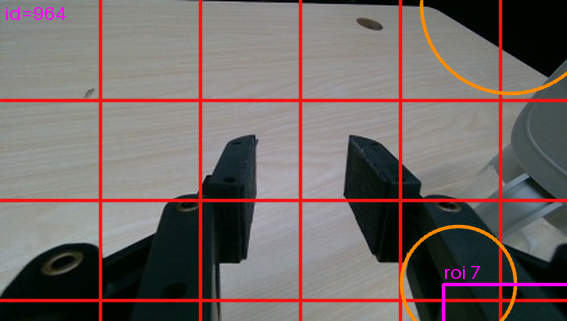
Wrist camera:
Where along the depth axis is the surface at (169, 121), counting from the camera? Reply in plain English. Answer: The camera is 0.270 m from the surface at (169, 121).
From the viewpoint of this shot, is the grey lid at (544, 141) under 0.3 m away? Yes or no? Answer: Yes
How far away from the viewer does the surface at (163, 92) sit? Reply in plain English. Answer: 0.293 m.
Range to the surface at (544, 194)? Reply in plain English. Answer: It's 0.158 m away.
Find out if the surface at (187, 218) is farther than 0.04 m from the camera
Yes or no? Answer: Yes
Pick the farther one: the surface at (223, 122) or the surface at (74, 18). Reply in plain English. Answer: I think the surface at (74, 18).
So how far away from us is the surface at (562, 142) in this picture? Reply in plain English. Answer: Depth: 0.144 m.
